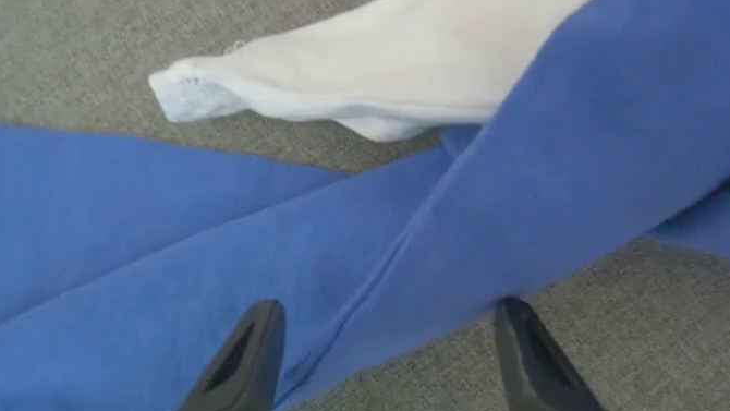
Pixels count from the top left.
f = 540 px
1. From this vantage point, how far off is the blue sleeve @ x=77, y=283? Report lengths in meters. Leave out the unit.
0.165
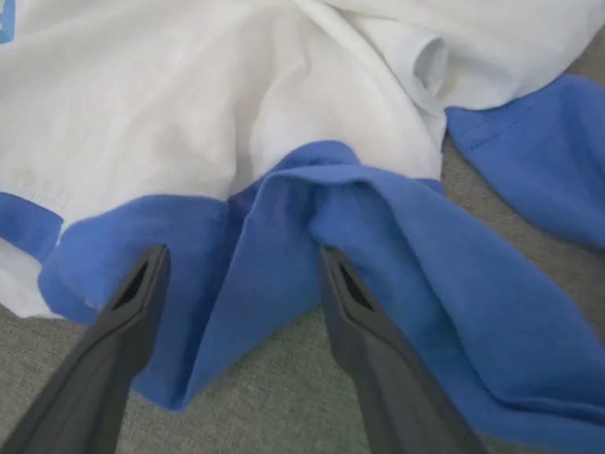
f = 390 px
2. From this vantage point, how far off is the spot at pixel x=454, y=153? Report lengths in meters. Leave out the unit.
0.163
